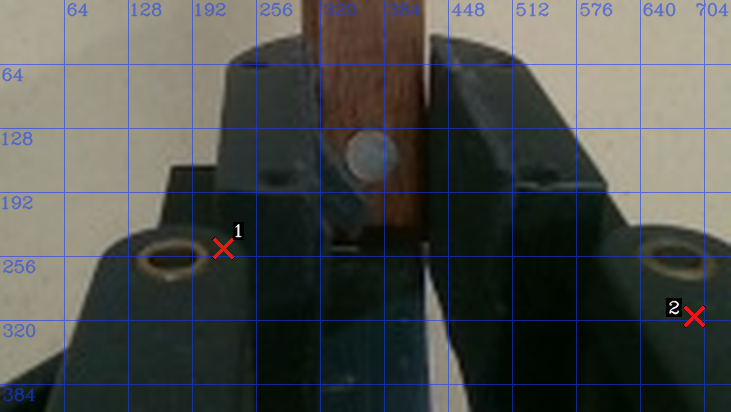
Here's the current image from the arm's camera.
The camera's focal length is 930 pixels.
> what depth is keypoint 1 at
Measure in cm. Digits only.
7.3
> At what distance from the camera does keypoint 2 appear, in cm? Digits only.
6.8
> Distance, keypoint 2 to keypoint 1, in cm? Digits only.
3.5
